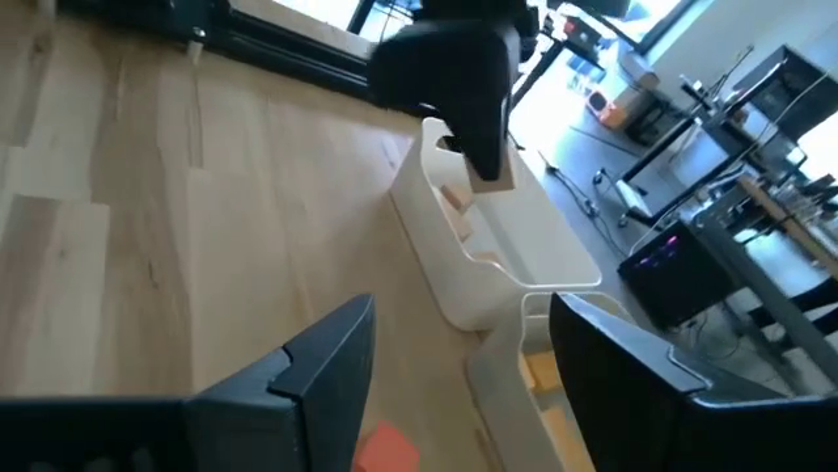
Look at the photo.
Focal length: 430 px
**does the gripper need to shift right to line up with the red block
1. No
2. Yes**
1.

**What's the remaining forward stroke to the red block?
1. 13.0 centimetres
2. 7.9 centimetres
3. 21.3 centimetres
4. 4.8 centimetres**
2.

